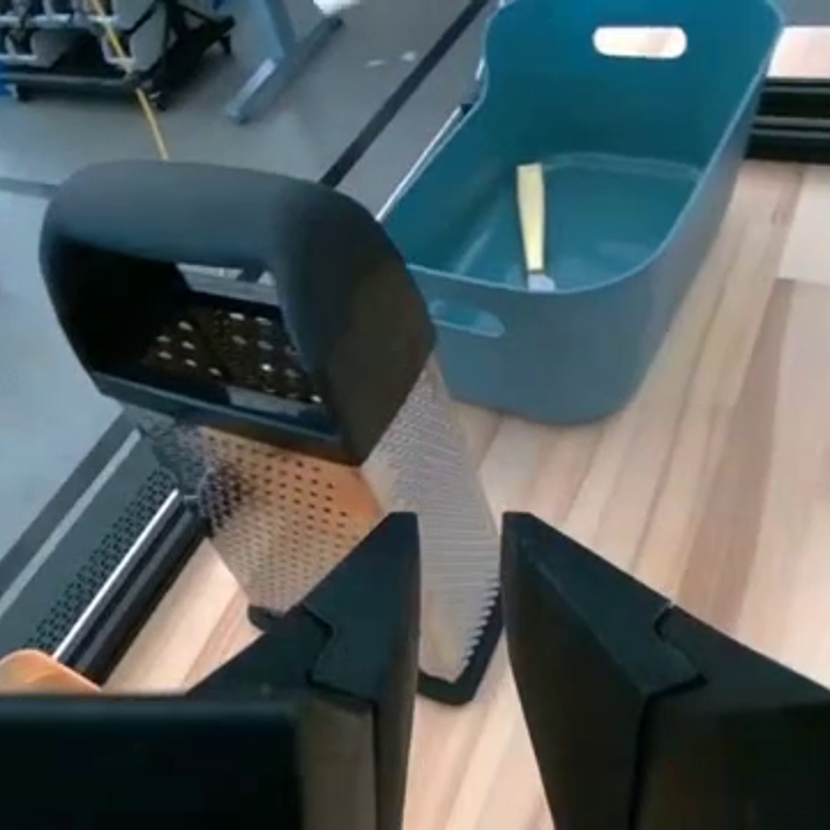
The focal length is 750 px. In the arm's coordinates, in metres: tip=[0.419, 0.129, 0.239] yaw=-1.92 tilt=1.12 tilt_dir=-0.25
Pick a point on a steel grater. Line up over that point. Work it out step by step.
Steel grater: pixel (319, 462)
Where the gripper would land: below the picture
Gap right in the picture ≈ -0.048 m
Gap up in the picture ≈ 0.083 m
Picture right, in the arm's axes = (cos(yaw), sin(yaw)) = (cos(-1.92), sin(-1.92)) = (-0.342, -0.940)
Picture up, in the arm's axes = (-sin(yaw), cos(yaw)) = (0.940, -0.342)
Move = gap right × picture right + gap up × picture up = -0.048 × (-0.342, -0.940) + 0.083 × (0.940, -0.342) = (0.094, 0.017) m
New position = tip + move = (0.419, 0.129) + (0.094, 0.017) = (0.513, 0.146) m
Length of the move = √(0.094² + 0.017²) = 0.096 m
Already lined up (within 0.02 m)? 0.096 ≥ 0.02, so no
